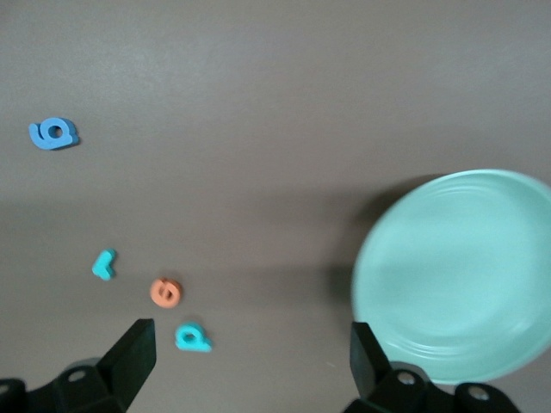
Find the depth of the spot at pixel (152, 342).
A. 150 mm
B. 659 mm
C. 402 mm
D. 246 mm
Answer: A
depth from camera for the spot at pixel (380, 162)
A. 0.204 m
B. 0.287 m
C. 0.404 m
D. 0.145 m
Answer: B
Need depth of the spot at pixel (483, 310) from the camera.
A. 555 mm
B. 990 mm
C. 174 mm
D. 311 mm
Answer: D
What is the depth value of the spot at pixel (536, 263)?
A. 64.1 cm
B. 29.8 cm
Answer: B
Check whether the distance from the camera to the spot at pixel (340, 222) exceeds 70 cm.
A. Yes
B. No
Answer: B
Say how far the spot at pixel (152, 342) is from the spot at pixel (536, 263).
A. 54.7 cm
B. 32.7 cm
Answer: B
